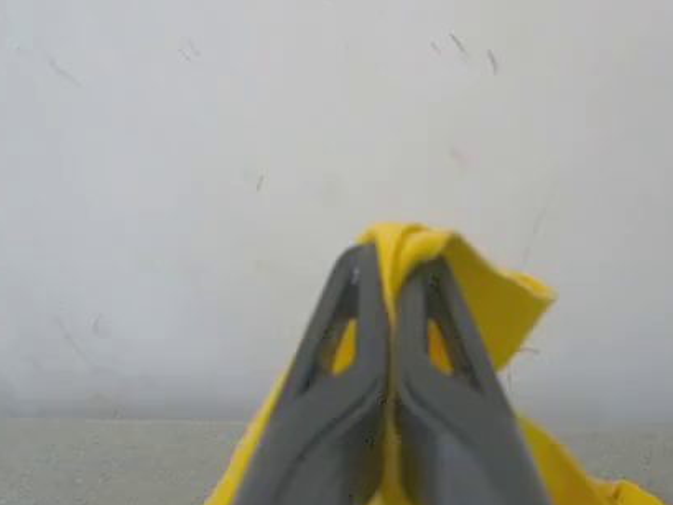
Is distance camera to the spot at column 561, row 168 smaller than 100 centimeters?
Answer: yep
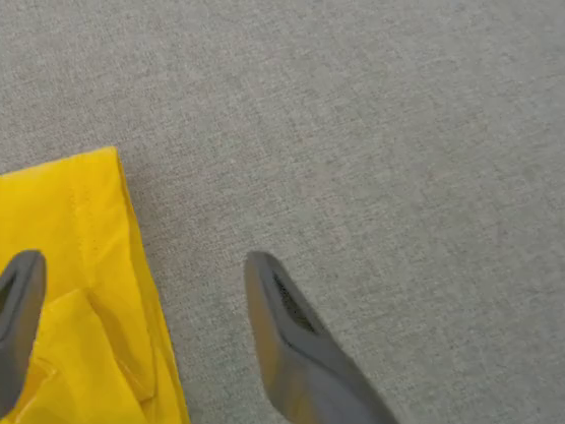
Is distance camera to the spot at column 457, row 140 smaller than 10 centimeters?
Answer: nope
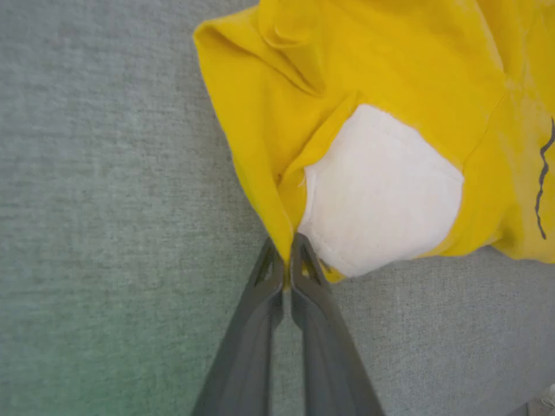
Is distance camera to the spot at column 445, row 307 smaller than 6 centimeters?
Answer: nope
